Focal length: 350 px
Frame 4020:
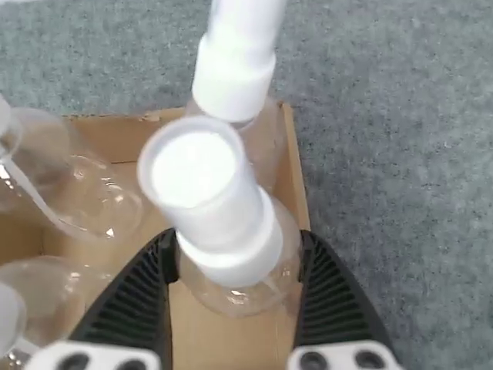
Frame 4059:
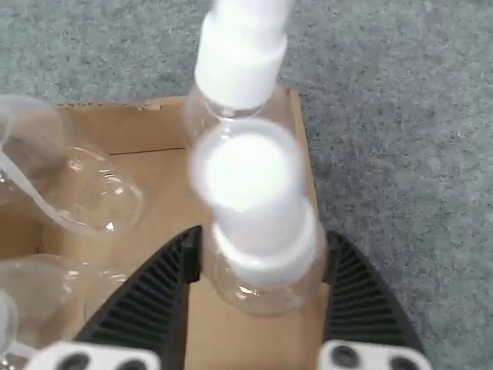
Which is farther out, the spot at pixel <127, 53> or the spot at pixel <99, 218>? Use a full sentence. Out of the spot at pixel <127, 53> and the spot at pixel <99, 218>, the one further from the camera is the spot at pixel <127, 53>.
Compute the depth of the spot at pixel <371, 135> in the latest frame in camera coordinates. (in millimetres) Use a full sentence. The range from the camera to the spot at pixel <371, 135> in the latest frame is 225 millimetres.
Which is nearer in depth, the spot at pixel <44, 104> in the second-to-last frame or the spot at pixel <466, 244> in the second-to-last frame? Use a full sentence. In the depth comparison of the spot at pixel <44, 104> in the second-to-last frame and the spot at pixel <466, 244> in the second-to-last frame, the closer one is the spot at pixel <466, 244> in the second-to-last frame.
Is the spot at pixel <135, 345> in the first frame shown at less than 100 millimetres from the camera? yes
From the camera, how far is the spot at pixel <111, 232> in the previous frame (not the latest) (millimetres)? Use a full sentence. Measured from the camera, the spot at pixel <111, 232> in the previous frame (not the latest) is 234 millimetres away.
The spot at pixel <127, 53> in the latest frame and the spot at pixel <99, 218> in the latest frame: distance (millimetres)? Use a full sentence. The distance of the spot at pixel <127, 53> in the latest frame from the spot at pixel <99, 218> in the latest frame is about 129 millimetres.
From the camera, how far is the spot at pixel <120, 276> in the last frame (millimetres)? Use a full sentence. Relative to the camera, the spot at pixel <120, 276> in the last frame sits at a depth of 220 millimetres.
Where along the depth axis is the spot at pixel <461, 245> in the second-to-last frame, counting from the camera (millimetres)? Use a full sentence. Looking through the camera, the spot at pixel <461, 245> in the second-to-last frame is about 229 millimetres away.
